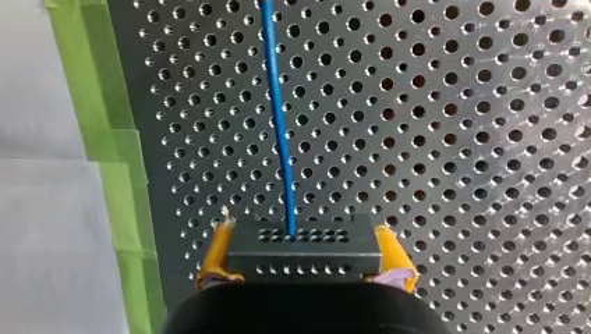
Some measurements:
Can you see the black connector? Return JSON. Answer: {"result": true}
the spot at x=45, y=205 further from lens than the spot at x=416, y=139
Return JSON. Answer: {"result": true}
